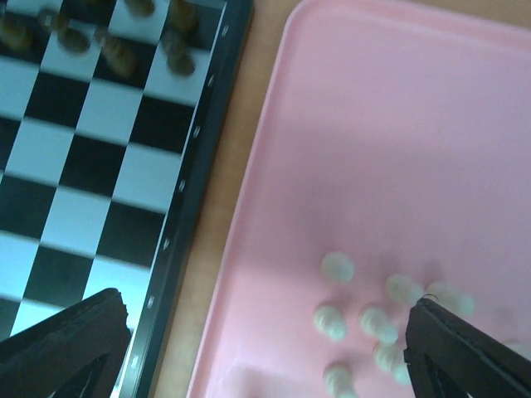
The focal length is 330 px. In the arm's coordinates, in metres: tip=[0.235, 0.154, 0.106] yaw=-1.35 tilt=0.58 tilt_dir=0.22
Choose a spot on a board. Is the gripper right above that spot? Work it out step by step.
Board: pixel (108, 153)
Going straight down, the gripper lands at: (270, 278)
Gap right in the image ≈ -0.092 m
Gap up in the image ≈ 0.070 m
Image right, in the arm's axes = (cos(yaw), sin(yaw)) = (cos(-1.35), sin(-1.35)) = (0.219, -0.976)
Image up, in the arm's axes = (-sin(yaw), cos(yaw)) = (0.976, 0.219)
Move = gap right * image right + gap up * image up = -0.092 * (0.219, -0.976) + 0.070 * (0.976, 0.219) = (0.048, 0.105) m
Target = tip + move = (0.235, 0.154) + (0.048, 0.105) = (0.283, 0.259) m
Length of the move = sqrt(0.048^2 + 0.105^2) = 0.115 m
Lined up (within 0.02 m)? 0.115 >= 0.02, so no
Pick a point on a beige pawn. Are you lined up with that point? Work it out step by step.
Beige pawn: pixel (120, 58)
Going straight down, the gripper lands at: (270, 278)
Gap right in the image ≈ -0.084 m
Gap up in the image ≈ 0.120 m
Image right, in the arm's axes = (cos(yaw), sin(yaw)) = (cos(-1.35), sin(-1.35)) = (0.219, -0.976)
Image up, in the arm's axes = (-sin(yaw), cos(yaw)) = (0.976, 0.219)
Move = gap right * image right + gap up * image up = -0.084 * (0.219, -0.976) + 0.120 * (0.976, 0.219) = (0.099, 0.108) m
Target = tip + move = (0.235, 0.154) + (0.099, 0.108) = (0.334, 0.262) m
Length of the move = sqrt(0.099^2 + 0.108^2) = 0.147 m
Lined up (within 0.02 m)? 0.147 >= 0.02, so no
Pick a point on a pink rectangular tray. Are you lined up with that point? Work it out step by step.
Pink rectangular tray: pixel (390, 161)
Going straight down, the gripper lands at: (270, 278)
Gap right in the image ≈ 0.072 m
Gap up in the image ≈ 0.071 m
Image right, in the arm's axes = (cos(yaw), sin(yaw)) = (cos(-1.35), sin(-1.35)) = (0.219, -0.976)
Image up, in the arm's axes = (-sin(yaw), cos(yaw)) = (0.976, 0.219)
Move = gap right * image right + gap up * image up = 0.072 * (0.219, -0.976) + 0.071 * (0.976, 0.219) = (0.085, -0.055) m
Target = tip + move = (0.235, 0.154) + (0.085, -0.055) = (0.320, 0.099) m
Length of the move = sqrt(0.085^2 + (-0.055)^2) = 0.101 m
Lined up (within 0.02 m)? 0.101 >= 0.02, so no
